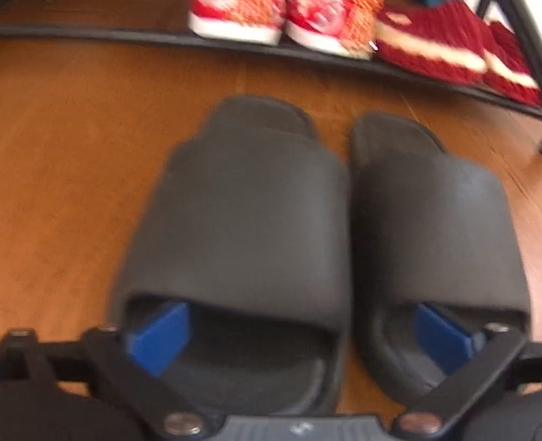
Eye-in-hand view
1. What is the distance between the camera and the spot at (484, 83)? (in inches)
14.6 inches.
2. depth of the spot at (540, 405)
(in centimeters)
5.6 centimeters.
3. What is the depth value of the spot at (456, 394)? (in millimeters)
66 millimeters.
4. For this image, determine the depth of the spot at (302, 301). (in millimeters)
157 millimeters.
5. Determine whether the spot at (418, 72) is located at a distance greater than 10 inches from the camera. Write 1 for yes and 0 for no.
1
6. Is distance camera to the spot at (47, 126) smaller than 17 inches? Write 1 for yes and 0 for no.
1
